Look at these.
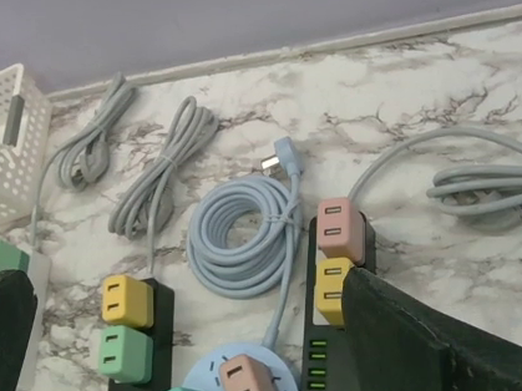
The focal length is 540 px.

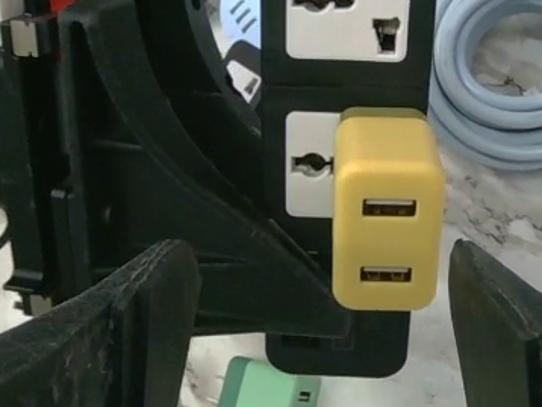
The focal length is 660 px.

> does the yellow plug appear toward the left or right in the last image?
Right
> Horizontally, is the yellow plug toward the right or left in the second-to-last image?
Left
